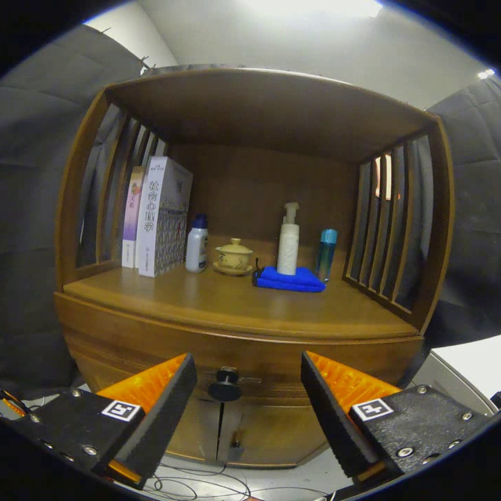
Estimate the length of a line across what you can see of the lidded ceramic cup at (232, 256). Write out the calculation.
True span ≈ 7.3 cm
Opposite edges: (217, 255), (252, 258)
Span in the image = √((252 - 217)² + (258 - 255)²) = 35 px
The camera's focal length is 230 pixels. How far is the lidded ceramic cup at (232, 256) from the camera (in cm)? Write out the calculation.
Distance = focal length × true span / span in the image = 230 × 7.3 / 35 = 48.0 cm
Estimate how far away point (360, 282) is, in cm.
47.4
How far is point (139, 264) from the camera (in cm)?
38.6
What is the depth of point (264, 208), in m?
0.566
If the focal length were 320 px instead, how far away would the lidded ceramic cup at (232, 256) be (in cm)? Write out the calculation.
Distance = focal length × true span / span in the image = 320 × 7.3 / 35 = 66.7 cm
